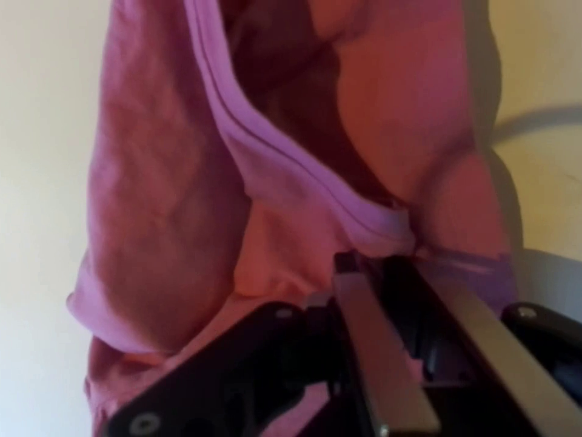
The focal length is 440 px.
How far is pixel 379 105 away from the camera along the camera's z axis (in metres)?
0.160

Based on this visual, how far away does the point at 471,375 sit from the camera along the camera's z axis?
9.8 centimetres

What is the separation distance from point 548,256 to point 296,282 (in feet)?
0.303

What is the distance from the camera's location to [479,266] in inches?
6.01

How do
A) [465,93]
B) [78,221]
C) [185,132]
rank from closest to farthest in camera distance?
[465,93] < [185,132] < [78,221]

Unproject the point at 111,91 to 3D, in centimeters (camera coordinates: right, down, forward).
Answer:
(-6.7, -4.7, 16.6)

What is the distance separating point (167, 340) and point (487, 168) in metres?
0.140

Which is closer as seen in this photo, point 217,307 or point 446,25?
point 446,25

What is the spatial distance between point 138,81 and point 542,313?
15.3 centimetres

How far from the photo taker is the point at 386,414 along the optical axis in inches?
2.89

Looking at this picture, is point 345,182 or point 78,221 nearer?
point 345,182

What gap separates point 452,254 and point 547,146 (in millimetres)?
48

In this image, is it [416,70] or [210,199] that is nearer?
[416,70]

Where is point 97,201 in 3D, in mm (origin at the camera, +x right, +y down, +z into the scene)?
(-75, -6, 172)

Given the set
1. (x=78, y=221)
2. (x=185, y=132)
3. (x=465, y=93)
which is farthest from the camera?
(x=78, y=221)

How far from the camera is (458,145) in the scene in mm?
149

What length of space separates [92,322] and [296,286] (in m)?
0.085

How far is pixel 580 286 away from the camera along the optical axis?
15.3 cm

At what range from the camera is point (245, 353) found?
0.098 m

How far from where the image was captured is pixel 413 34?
0.501 ft

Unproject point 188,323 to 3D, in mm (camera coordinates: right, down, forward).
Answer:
(-43, 44, 188)

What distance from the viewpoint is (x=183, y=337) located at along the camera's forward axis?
0.188 m

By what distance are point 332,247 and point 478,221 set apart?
0.053 meters
